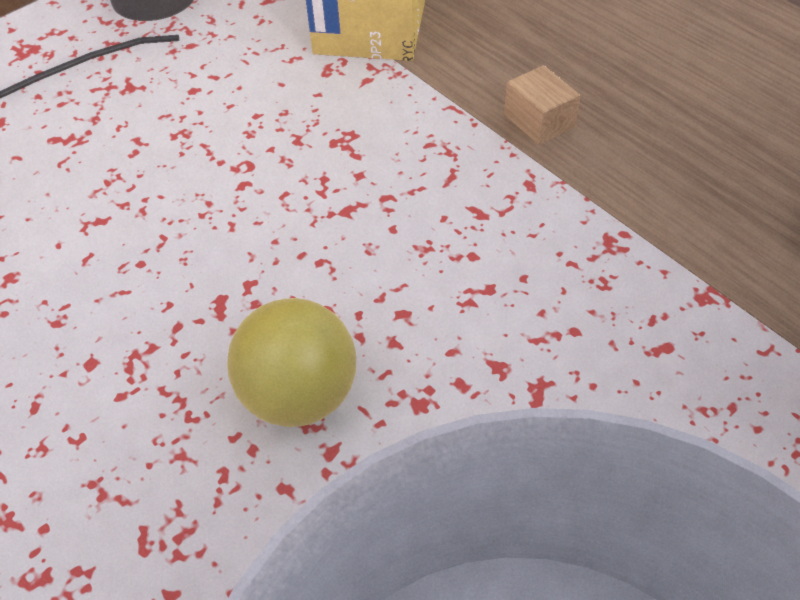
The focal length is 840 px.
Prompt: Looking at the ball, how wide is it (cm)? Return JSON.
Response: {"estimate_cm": 5.5}

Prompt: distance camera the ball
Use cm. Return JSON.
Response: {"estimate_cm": 34.3}

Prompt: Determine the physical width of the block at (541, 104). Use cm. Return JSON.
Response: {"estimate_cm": 4.4}

